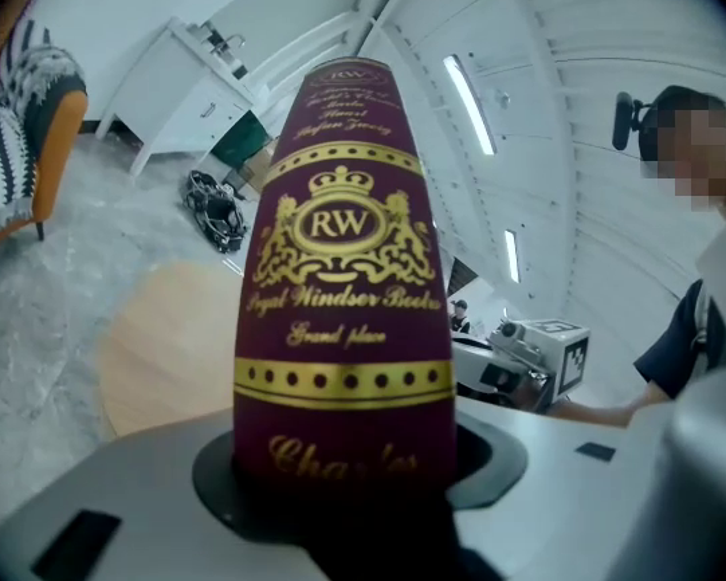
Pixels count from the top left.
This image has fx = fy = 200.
How far into the scene is the point at (428, 156), counting from the camera? Tell me briefly.
It's 12.5 feet away.
Of the point at (428, 133) and the point at (494, 255), which is a longer way from the camera? Tell me briefly.
The point at (494, 255), I'd say.
Between the point at (428, 133) and the point at (215, 220), how far is it? Tell me briefly.
~12.6 feet
Which is further into the scene, the point at (215, 220) or the point at (434, 148)? Tell me briefly.
That's the point at (434, 148).
